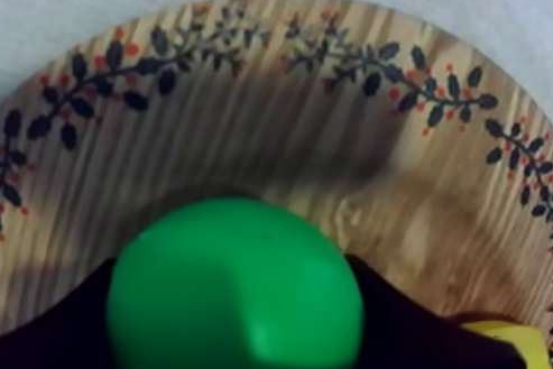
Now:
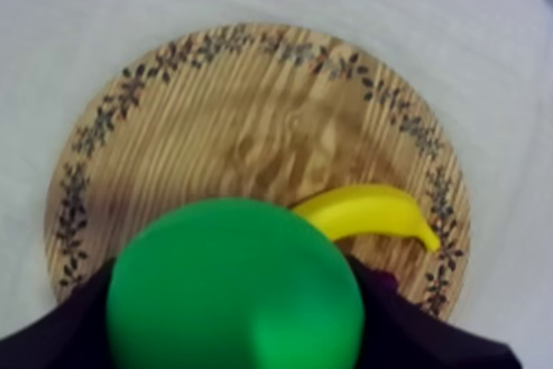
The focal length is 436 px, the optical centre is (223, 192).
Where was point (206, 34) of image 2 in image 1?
[157, 25]
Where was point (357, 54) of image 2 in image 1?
[480, 67]
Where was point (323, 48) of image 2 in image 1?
[420, 55]
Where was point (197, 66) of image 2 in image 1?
[140, 105]
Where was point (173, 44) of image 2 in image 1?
[79, 56]
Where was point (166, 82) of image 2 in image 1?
[72, 148]
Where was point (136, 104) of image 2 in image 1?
[15, 202]
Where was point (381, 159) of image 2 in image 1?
[498, 266]
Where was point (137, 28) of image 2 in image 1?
[7, 21]
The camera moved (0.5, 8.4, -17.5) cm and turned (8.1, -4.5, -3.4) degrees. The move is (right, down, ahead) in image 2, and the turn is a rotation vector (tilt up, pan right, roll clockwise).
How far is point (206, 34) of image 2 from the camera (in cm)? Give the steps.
Same point in image 1: (157, 25)
Lens distortion: too large to triangulate
Depth ≈ 30.9 cm
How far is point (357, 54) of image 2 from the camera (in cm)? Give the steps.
Same point in image 1: (480, 67)
Lens distortion: too large to triangulate
Depth ≈ 30.5 cm
